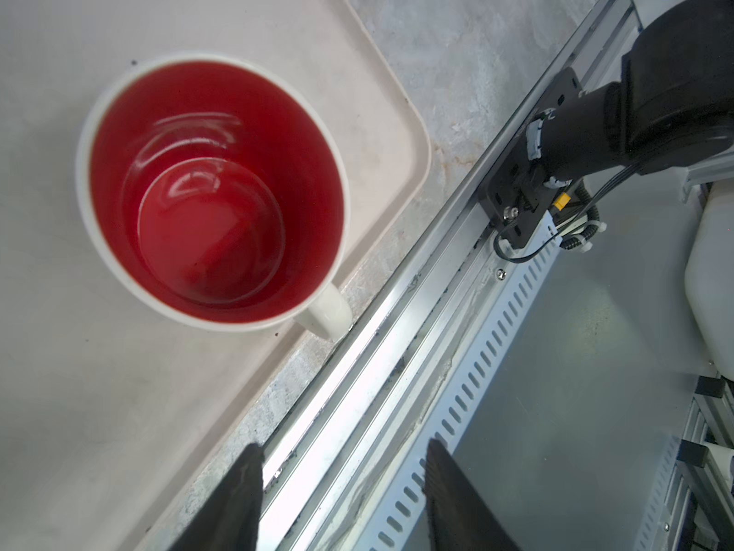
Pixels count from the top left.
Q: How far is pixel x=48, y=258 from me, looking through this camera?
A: 12.9 cm
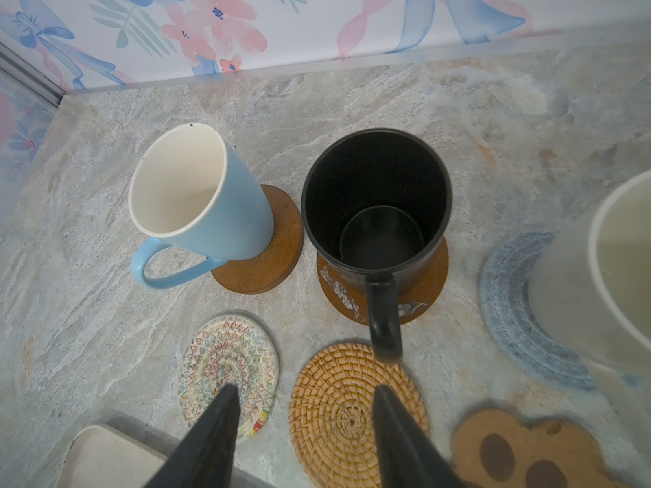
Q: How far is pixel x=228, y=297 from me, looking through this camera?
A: 27.5 cm
